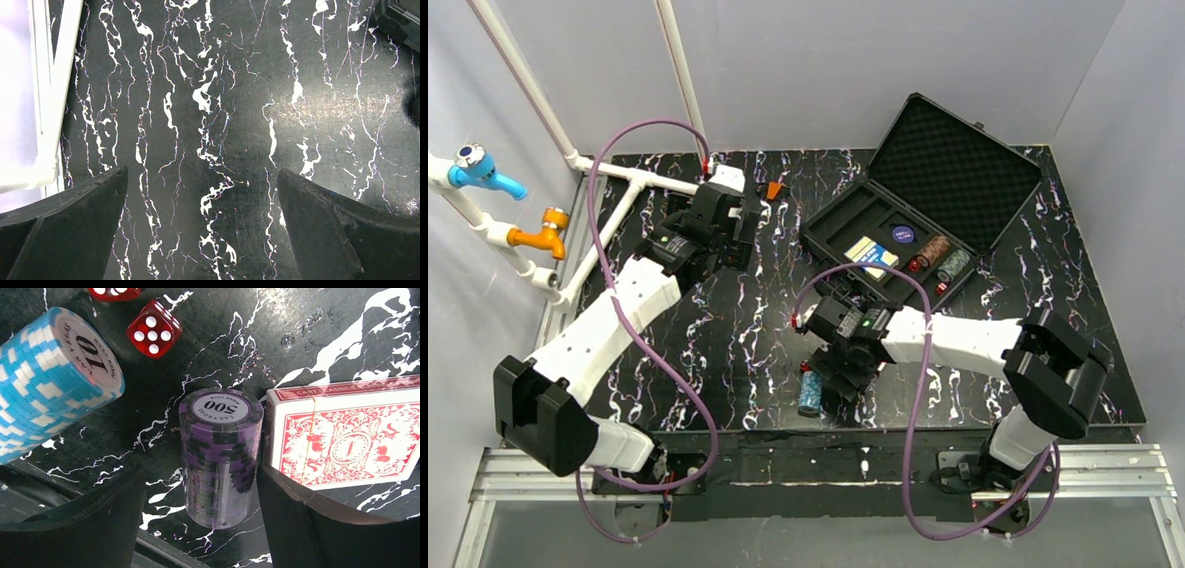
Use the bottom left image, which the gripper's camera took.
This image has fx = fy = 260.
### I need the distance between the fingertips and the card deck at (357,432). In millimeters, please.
87

